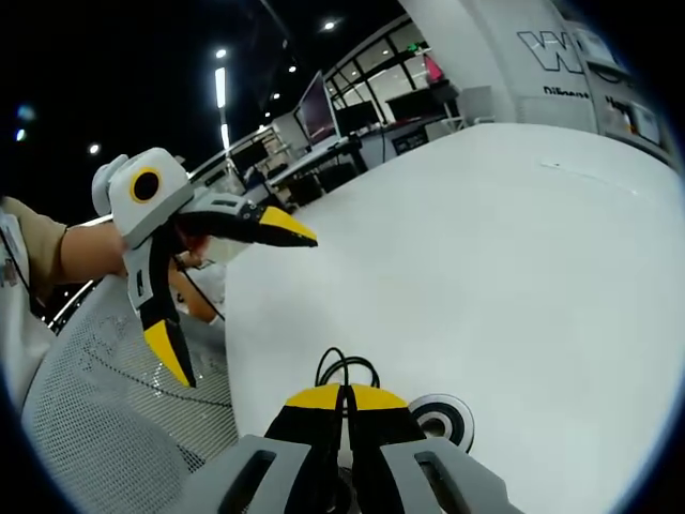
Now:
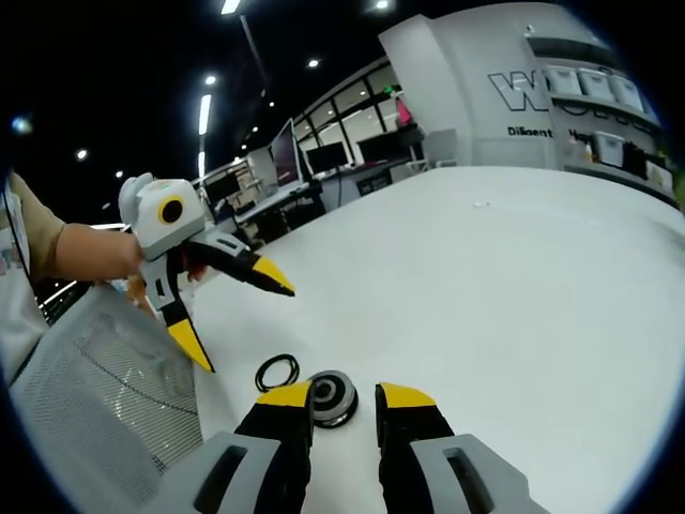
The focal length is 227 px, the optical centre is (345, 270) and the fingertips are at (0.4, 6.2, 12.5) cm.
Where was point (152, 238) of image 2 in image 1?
[131, 222]
